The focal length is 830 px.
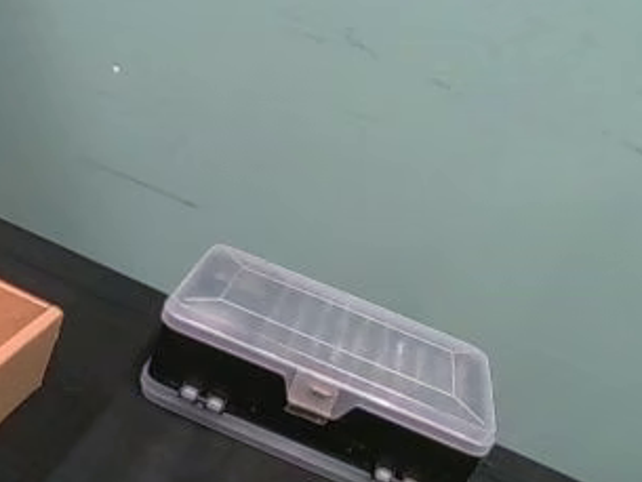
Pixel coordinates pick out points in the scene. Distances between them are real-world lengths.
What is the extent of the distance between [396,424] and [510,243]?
1.198 feet

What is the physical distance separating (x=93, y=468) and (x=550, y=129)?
0.469 m

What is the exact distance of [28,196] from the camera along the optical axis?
776 millimetres

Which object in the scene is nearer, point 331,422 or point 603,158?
point 331,422

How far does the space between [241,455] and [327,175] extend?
1.255 ft

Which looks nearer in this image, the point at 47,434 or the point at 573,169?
the point at 47,434

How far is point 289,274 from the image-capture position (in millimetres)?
437

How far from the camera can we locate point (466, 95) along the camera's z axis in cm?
67.2

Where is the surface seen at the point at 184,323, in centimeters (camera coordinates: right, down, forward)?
(-6.0, 3.6, 36.0)

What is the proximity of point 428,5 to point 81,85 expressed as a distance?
0.305m

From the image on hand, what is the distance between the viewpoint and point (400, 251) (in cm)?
72.0

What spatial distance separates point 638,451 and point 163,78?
51.1 cm

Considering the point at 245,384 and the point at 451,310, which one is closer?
the point at 245,384

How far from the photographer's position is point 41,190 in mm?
771

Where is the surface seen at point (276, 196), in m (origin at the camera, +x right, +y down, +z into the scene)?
(-0.040, -0.038, 0.727)

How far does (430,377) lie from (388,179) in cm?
32.8

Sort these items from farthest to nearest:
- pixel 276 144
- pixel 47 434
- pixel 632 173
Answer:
1. pixel 276 144
2. pixel 632 173
3. pixel 47 434

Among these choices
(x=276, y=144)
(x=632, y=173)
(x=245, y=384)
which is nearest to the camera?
(x=245, y=384)

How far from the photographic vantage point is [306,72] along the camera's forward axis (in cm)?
69.0

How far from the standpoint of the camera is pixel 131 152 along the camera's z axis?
0.742 metres

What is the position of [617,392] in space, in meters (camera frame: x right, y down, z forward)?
(0.241, 0.126, 0.717)

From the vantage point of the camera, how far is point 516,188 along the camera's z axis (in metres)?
0.684

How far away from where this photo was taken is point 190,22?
27.44 inches
